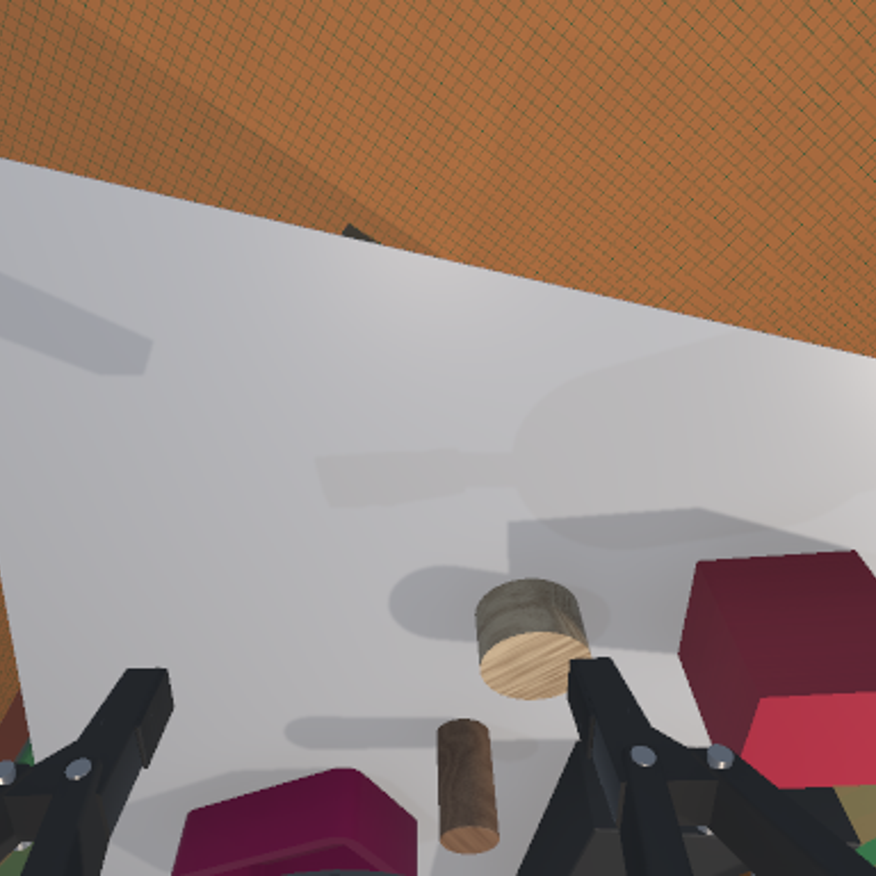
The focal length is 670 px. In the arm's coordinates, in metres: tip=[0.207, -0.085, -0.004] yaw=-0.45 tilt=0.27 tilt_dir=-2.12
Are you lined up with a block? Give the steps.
Block: at (808, 669)
Where the gripper would land: (382, 468)
Offset right in the picture ≈ 0.138 m
Offset up in the picture ≈ -0.044 m
Picture right, in the arm's axes = (cos(yaw), sin(yaw)) = (cos(-0.45), sin(-0.45)) = (0.900, -0.435)
Picture up, in the arm's axes = (-sin(yaw), cos(yaw)) = (0.435, 0.900)
Move = offset right × picture right + offset up × picture up = 0.138 × (0.900, -0.435) + (-0.044) × (0.435, 0.900) = (0.105, -0.100) m
New position = tip + move = (0.207, -0.085) + (0.105, -0.100) = (0.312, -0.185) m
Length of the move = √(0.105² + (-0.100)²) = 0.145 m
Lined up (within 0.02 m)? 0.145 ≥ 0.02, so no
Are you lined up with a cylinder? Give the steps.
Cylinder: at (530, 637)
Where the gripper would land: (382, 468)
Offset right in the picture ≈ 0.053 m
Offset up in the picture ≈ -0.059 m
Picture right, in the arm's axes = (cos(yaw), sin(yaw)) = (cos(-0.45), sin(-0.45)) = (0.900, -0.435)
Picture up, in the arm's axes = (-sin(yaw), cos(yaw)) = (0.435, 0.900)
Move = offset right × picture right + offset up × picture up = 0.053 × (0.900, -0.435) + (-0.059) × (0.435, 0.900) = (0.022, -0.076) m
New position = tip + move = (0.207, -0.085) + (0.022, -0.076) = (0.229, -0.161) m
Length of the move = √(0.022² + (-0.076)²) = 0.079 m
Lined up (within 0.02 m)? 0.079 ≥ 0.02, so no
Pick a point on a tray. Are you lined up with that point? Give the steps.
Tray: at (297, 826)
Where the gripper would land: (382, 468)
Offset right in the picture ≈ -0.050 m
Offset up in the picture ≈ -0.210 m
Picture right, in the arm's axes = (cos(yaw), sin(yaw)) = (cos(-0.45), sin(-0.45)) = (0.900, -0.435)
Picture up, in the arm's axes = (-sin(yaw), cos(yaw)) = (0.435, 0.900)
Move = offset right × picture right + offset up × picture up = -0.050 × (0.900, -0.435) + (-0.210) × (0.435, 0.900) = (-0.136, -0.167) m
New position = tip + move = (0.207, -0.085) + (-0.136, -0.167) = (0.071, -0.252) m
Length of the move = √((-0.136)² + (-0.167)²) = 0.215 m
Lined up (within 0.02 m)? 0.215 ≥ 0.02, so no
